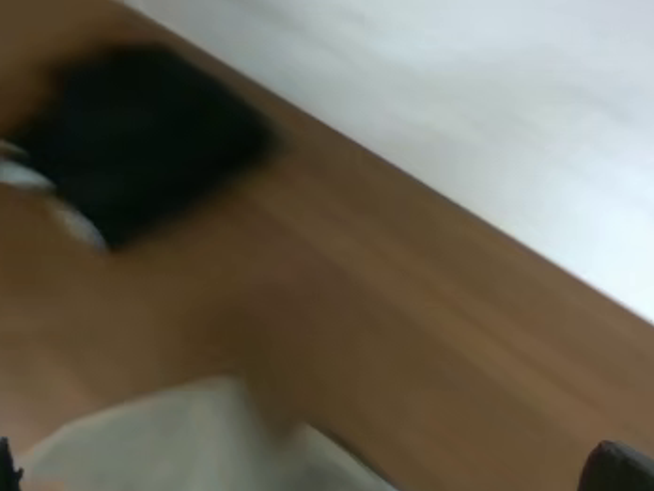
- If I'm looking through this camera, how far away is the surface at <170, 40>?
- 37.2 inches.
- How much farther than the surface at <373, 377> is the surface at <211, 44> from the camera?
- 12.7 inches.
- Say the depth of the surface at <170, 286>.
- 25.6 inches.
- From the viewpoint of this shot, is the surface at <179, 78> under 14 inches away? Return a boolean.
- False
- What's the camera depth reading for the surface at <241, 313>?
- 24.6 inches.
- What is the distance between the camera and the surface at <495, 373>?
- 22.5 inches.
